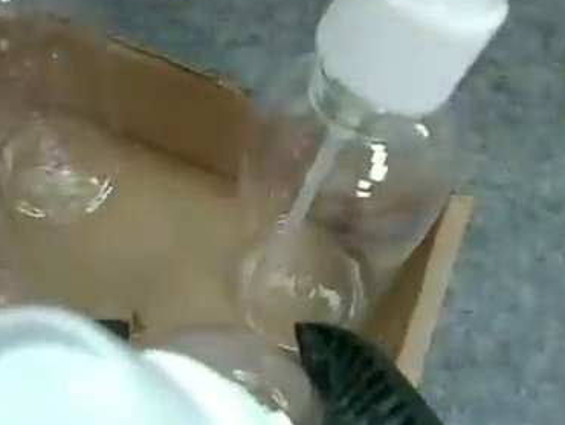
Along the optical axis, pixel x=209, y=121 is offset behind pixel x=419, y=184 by 7 cm.
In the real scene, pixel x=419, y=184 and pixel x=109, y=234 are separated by 11 cm, point to point.
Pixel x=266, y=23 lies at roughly 25 cm from the camera.
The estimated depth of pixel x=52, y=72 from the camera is 16 cm.
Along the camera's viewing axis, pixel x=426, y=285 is 17 cm out.
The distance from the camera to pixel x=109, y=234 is 21 cm.
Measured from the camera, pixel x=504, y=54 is 26 cm away.
